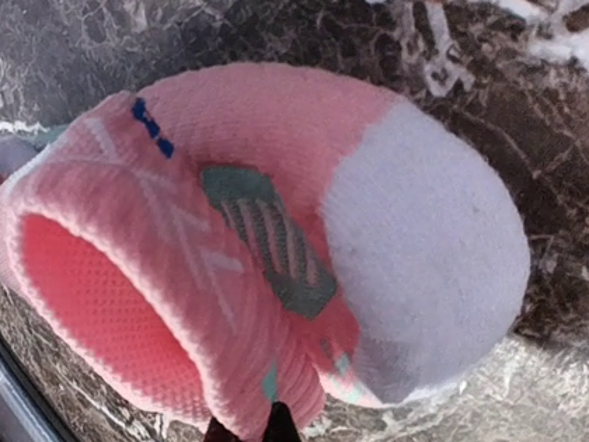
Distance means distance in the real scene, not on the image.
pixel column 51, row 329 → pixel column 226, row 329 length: 25.1 cm
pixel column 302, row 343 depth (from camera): 9.8 cm
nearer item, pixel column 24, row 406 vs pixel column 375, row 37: pixel column 375, row 37
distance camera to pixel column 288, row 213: 9.4 cm
